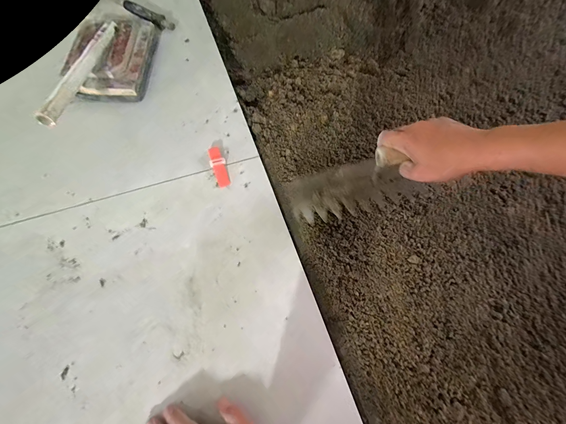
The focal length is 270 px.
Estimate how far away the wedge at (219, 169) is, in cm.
52.2
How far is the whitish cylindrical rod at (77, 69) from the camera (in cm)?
50.7
